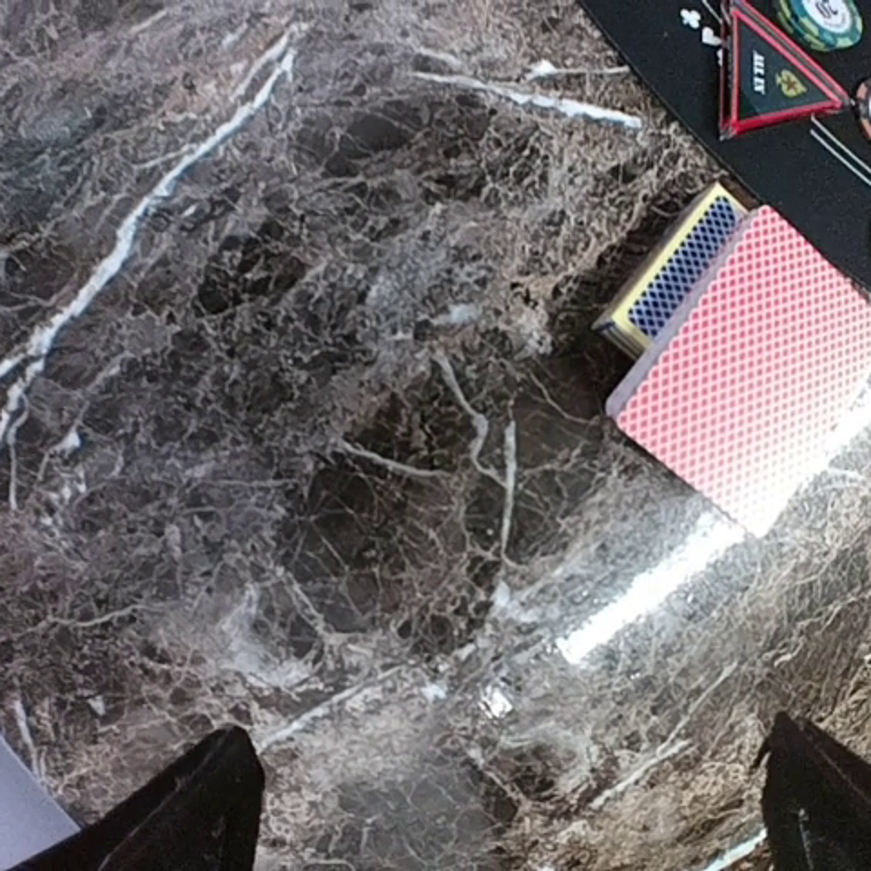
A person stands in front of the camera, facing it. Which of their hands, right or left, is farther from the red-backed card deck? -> Right
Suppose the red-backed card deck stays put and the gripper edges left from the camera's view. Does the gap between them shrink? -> No
